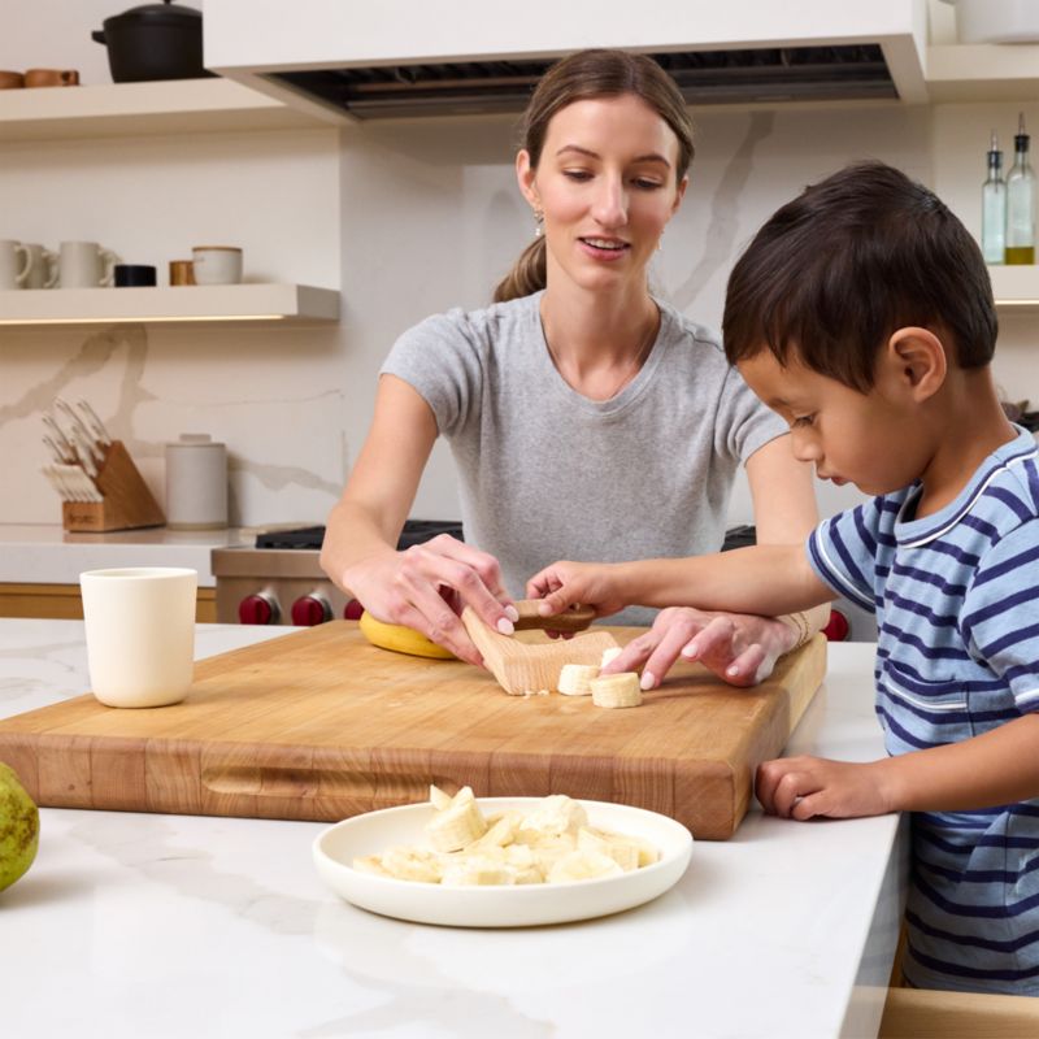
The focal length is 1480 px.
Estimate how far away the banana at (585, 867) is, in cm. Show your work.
Endpoints: (547, 881), (623, 870)
True span ~ 4.1 cm
Span in the image = sqrt((623 - 547)**2 + (881 - 870)**2) = 77 px
Distance = focal length * true span / span in the image = 1480 * 4.1 / 77 = 78.8 cm
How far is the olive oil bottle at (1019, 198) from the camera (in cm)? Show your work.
Endpoints: (1020, 113), (1019, 265)
True span ~ 30.7 cm
Span in the image = sqrt((1020 - 1019)**2 + (265 - 113)**2) = 152 px
Distance = focal length * true span / span in the image = 1480 * 30.7 / 152 = 298.9 cm
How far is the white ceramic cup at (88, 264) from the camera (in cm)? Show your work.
Endpoints: (57, 261), (119, 261)
True span ~ 14.5 cm
Span in the image = 119 - 57 = 62 px
Distance = focal length * true span / span in the image = 1480 * 14.5 / 62 = 346.1 cm
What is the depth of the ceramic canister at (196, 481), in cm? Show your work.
Endpoints: (196, 434), (198, 529)
True span ~ 22.1 cm
Span in the image = sqrt((198 - 196)**2 + (529 - 434)**2) = 95 px
Distance = focal length * true span / span in the image = 1480 * 22.1 / 95 = 344.3 cm
